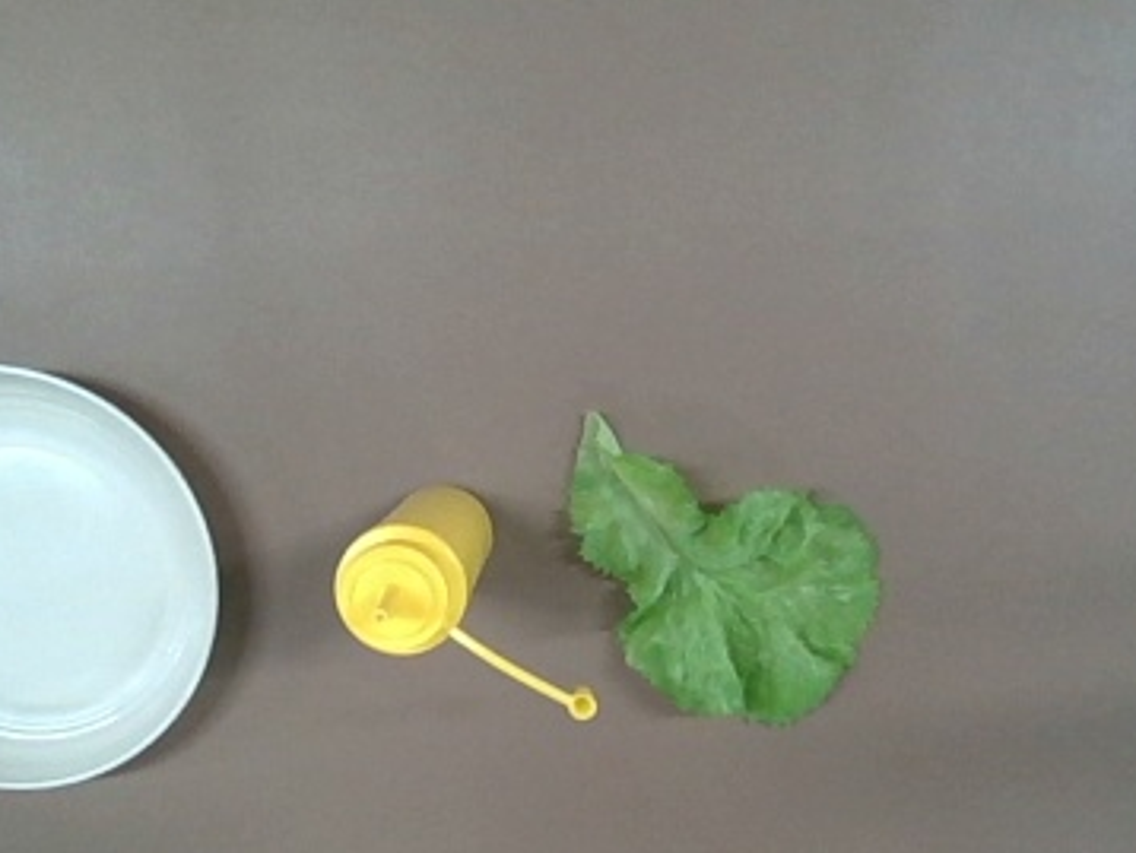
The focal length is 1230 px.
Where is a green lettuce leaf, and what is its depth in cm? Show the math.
Location: (753, 594)
Edges: (582, 540), (858, 643)
Size in the image = sqrt((858 - 582)^2 + (643 - 540)^2) = 295 px
Actual size: about 13.9 cm
Distance from the camera = focal length * actual size / size in the image = 1230 * 13.9 / 295 = 58.0 cm
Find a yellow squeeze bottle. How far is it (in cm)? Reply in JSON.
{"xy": [407, 572], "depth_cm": 42.5}
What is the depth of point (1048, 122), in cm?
53.9
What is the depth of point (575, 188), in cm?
54.6
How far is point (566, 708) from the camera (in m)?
0.593
